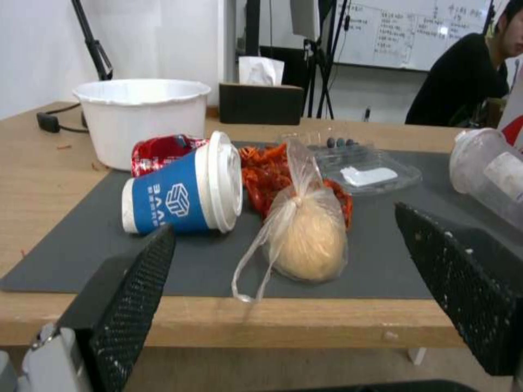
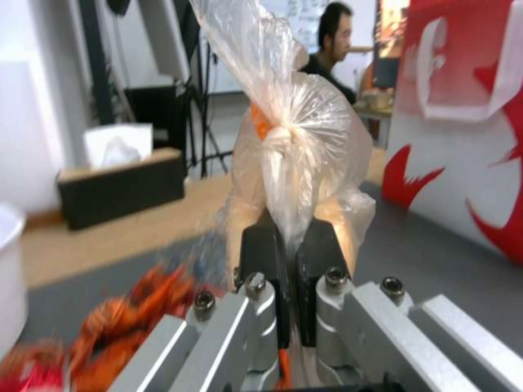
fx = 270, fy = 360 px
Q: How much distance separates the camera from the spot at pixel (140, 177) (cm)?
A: 53.2 cm
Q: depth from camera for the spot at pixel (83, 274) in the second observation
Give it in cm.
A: 39.1 cm
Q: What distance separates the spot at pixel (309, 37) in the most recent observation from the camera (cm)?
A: 277.4 cm
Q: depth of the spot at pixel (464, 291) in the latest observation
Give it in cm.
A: 32.9 cm
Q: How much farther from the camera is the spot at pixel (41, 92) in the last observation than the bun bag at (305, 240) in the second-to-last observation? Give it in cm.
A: 22.9 cm
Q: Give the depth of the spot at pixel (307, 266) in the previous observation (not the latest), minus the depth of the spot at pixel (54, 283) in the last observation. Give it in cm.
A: -12.2 cm
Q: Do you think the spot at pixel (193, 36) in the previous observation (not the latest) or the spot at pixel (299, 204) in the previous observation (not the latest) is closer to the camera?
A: The spot at pixel (299, 204) in the previous observation (not the latest)
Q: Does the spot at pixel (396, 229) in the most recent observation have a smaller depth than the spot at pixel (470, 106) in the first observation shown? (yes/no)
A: Yes
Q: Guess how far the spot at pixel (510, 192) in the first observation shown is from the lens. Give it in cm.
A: 36.5 cm
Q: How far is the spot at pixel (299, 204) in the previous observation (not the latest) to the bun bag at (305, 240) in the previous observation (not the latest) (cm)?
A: 2.9 cm
